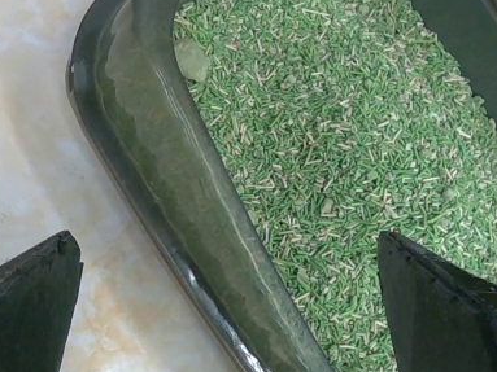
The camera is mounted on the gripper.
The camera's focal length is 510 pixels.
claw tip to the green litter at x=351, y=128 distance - 0.179 metres
